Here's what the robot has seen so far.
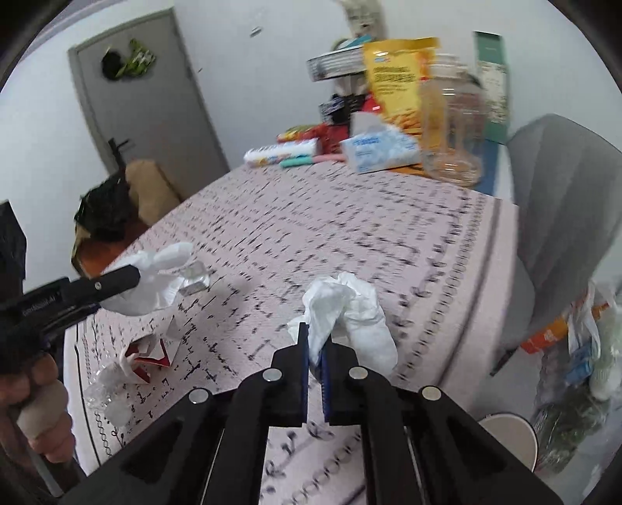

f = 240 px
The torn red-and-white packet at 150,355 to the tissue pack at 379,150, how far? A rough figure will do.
My estimate is 476 millimeters.

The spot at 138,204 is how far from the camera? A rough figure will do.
Somewhere near 654 millimeters.

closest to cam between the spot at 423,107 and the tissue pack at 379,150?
I'd say the spot at 423,107.

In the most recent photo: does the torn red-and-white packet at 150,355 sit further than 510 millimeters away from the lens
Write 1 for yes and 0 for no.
0

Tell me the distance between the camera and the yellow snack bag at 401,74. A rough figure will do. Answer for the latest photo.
Roughly 387 millimeters.

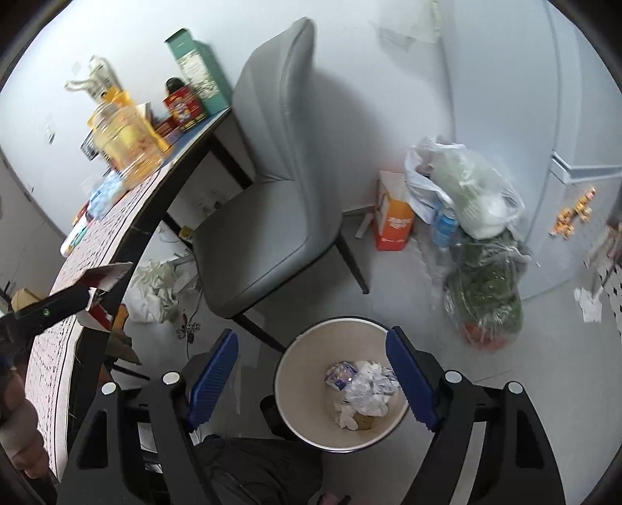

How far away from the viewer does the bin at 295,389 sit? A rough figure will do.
It's roughly 433 millimeters from the lens.

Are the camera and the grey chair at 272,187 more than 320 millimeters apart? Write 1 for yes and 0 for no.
1

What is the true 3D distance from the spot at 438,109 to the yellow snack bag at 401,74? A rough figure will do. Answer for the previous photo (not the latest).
Just about 224 millimeters.

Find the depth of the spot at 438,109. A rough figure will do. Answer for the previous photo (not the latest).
276 millimeters, roughly.

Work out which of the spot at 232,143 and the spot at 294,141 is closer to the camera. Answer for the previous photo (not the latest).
The spot at 294,141 is closer.

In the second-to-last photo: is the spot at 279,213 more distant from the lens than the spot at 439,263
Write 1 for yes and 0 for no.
1

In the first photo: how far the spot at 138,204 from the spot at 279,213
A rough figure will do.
They're about 634 millimeters apart.

